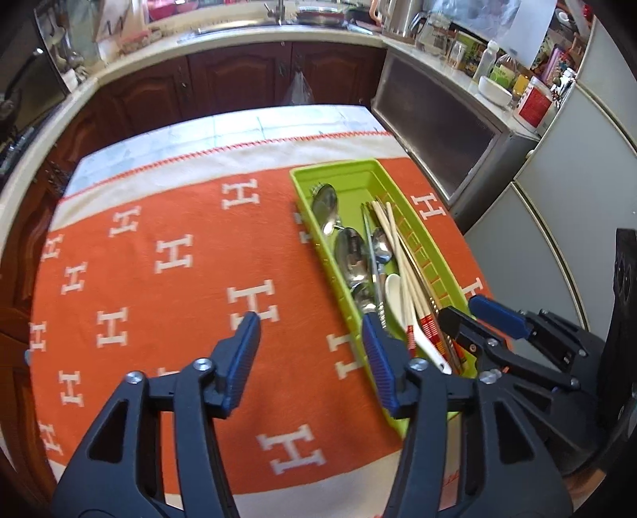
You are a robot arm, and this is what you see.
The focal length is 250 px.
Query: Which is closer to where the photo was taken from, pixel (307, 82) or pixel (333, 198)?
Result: Pixel (333, 198).
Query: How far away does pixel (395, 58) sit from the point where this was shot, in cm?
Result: Roughly 67.4 centimetres.
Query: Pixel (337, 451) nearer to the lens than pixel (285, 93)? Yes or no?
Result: Yes.
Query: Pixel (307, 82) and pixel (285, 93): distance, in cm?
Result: Roughly 9.9 centimetres.
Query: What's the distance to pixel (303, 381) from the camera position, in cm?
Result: Roughly 19.7 centimetres.
